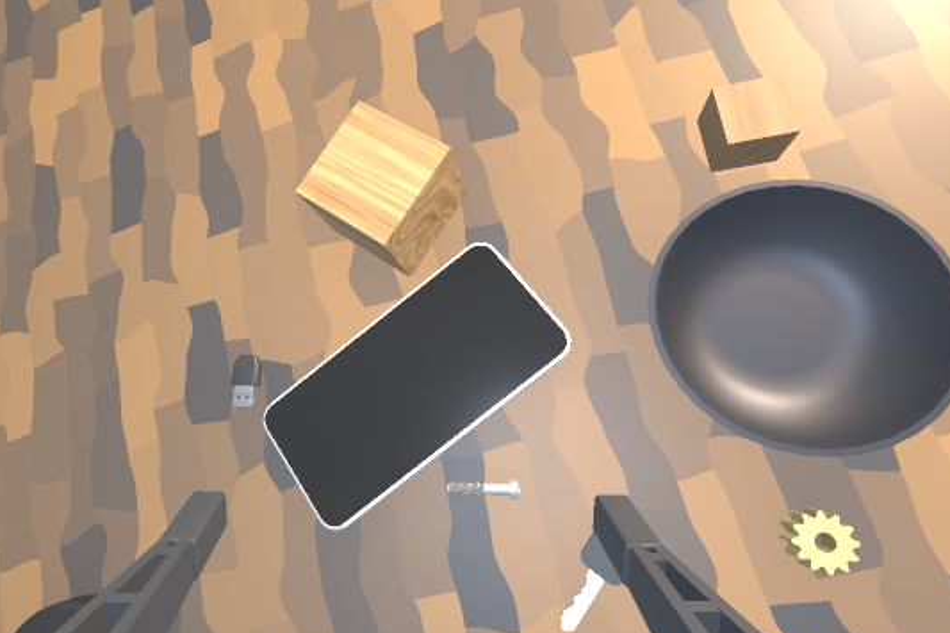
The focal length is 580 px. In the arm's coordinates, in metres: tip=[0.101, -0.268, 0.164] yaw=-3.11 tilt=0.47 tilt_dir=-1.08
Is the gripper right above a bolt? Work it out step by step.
Bolt: at (485, 489)
Spot straight below the gripper: (480, 475)
Offset right in the image ≈ 0.003 m
Offset up in the image ≈ -0.006 m
Image right, in the arm's axes = (cos(yaw), sin(yaw)) = (cos(-3.11), sin(-3.11)) = (-1.000, -0.032)
Image up, in the arm's axes = (-sin(yaw), cos(yaw)) = (0.032, -1.000)
Move = offset right · image right + offset up · image up = 0.003 · (-1.000, -0.032) + (-0.006) · (0.032, -1.000) = (-0.003, 0.006) m
Target = tip + move = (0.101, -0.268) + (-0.003, 0.006) = (0.098, -0.262) m
Distance to move = √((-0.003)² + 0.006²) = 0.007 m
Lined up (within 0.02 m)? 0.007 < 0.02, so yes
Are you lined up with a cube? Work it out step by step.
Cube: at (385, 188)
Spot straight below the gripper: (480, 475)
Offset right in the image ≈ -0.036 m
Offset up in the image ≈ 0.136 m
Image right, in the arm's axes = (cos(yaw), sin(yaw)) = (cos(-3.11), sin(-3.11)) = (-1.000, -0.032)
Image up, in the arm's axes = (-sin(yaw), cos(yaw)) = (0.032, -1.000)
Move = offset right · image right + offset up · image up = -0.036 · (-1.000, -0.032) + 0.136 · (0.032, -1.000) = (0.040, -0.135) m
Target = tip + move = (0.101, -0.268) + (0.040, -0.135) = (0.141, -0.403) m
Distance to move = √(0.040² + (-0.135)²) = 0.141 m
Lined up (within 0.02 m)? 0.141 ≥ 0.02, so no
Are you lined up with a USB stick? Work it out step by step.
USB stick: at (246, 380)
Spot straight below the gripper: (480, 475)
Offset right in the image ≈ -0.131 m
Offset up in the image ≈ 0.049 m
Image right, in the arm's axes = (cos(yaw), sin(yaw)) = (cos(-3.11), sin(-3.11)) = (-1.000, -0.032)
Image up, in the arm's axes = (-sin(yaw), cos(yaw)) = (0.032, -1.000)
Move = offset right · image right + offset up · image up = -0.131 · (-1.000, -0.032) + 0.049 · (0.032, -1.000) = (0.133, -0.045) m
Target = tip + move = (0.101, -0.268) + (0.133, -0.045) = (0.234, -0.313) m
Distance to move = √(0.133² + (-0.045)²) = 0.140 m
Lined up (within 0.02 m)? 0.140 ≥ 0.02, so no
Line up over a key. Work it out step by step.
Key: at (594, 580)
Spot straight below the gripper: (480, 475)
Offset right in the image ≈ 0.051 m
Offset up in the image ≈ -0.045 m
Image right, in the arm's axes = (cos(yaw), sin(yaw)) = (cos(-3.11), sin(-3.11)) = (-1.000, -0.032)
Image up, in the arm's axes = (-sin(yaw), cos(yaw)) = (0.032, -1.000)
Move = offset right · image right + offset up · image up = 0.051 · (-1.000, -0.032) + (-0.045) · (0.032, -1.000) = (-0.052, 0.043) m
Target = tip + move = (0.101, -0.268) + (-0.052, 0.043) = (0.049, -0.225) m
Distance to move = √((-0.052)² + 0.043²) = 0.067 m
Lined up before moving (within 0.02 m)? 0.067 ≥ 0.02, so no
